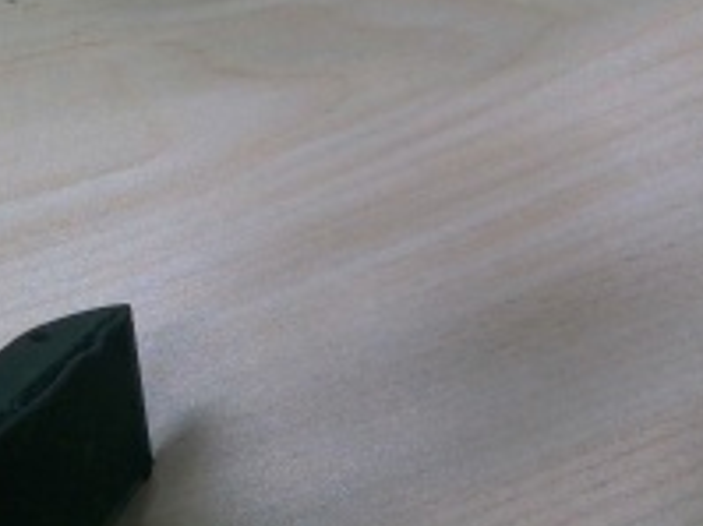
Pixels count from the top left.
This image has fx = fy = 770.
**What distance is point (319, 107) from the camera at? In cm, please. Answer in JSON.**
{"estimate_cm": 13.0}

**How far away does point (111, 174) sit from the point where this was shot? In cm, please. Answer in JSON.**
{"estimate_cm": 12.7}

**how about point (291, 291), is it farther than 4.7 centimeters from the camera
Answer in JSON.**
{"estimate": true}

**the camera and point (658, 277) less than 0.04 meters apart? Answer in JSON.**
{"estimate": false}

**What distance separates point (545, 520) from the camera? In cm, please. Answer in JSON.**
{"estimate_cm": 9.4}

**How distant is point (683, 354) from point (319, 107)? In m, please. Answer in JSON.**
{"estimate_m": 0.070}

